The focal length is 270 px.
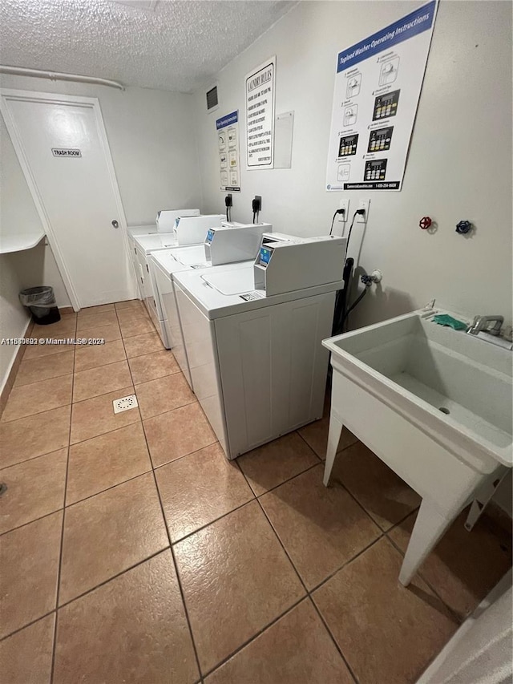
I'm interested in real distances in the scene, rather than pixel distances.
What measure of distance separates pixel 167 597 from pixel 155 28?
306 centimetres

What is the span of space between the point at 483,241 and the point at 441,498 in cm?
94

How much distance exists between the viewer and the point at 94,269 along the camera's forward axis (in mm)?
3301

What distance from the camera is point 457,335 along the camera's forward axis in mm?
1058

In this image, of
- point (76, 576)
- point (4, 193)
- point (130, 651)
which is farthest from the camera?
point (4, 193)

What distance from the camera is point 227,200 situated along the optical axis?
2.68m

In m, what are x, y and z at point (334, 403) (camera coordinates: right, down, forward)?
(0.32, 0.25, 1.08)

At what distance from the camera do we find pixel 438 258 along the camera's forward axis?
1.18 metres

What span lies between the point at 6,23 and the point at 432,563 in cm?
366

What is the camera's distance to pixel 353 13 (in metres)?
1.23

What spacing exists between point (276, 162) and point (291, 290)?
4.16ft

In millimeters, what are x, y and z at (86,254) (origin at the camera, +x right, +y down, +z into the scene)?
(-2033, -1043, 3182)

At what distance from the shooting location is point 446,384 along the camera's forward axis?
44.4 inches

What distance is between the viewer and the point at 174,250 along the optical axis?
2020 millimetres

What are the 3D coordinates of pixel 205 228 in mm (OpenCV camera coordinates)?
(-435, -972, 2275)

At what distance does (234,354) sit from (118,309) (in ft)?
9.11

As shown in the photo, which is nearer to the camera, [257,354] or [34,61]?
[257,354]

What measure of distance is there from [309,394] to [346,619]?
3.07ft

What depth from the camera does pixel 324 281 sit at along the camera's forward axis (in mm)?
1293

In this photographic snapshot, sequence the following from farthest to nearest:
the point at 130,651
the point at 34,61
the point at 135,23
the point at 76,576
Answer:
the point at 34,61, the point at 135,23, the point at 76,576, the point at 130,651

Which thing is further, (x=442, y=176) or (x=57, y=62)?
(x=57, y=62)

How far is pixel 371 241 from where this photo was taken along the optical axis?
1.45 metres

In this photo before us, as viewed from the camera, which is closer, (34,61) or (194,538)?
(194,538)
